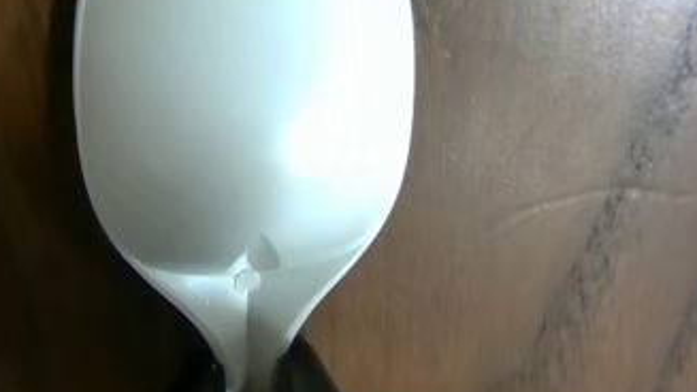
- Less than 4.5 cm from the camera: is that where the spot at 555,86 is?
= no
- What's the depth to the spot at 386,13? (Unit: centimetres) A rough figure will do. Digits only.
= 7
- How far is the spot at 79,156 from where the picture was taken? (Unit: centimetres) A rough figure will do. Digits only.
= 8
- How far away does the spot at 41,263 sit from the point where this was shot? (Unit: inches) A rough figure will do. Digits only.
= 3
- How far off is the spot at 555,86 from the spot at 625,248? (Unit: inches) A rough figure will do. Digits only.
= 1
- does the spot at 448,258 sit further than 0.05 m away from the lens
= yes
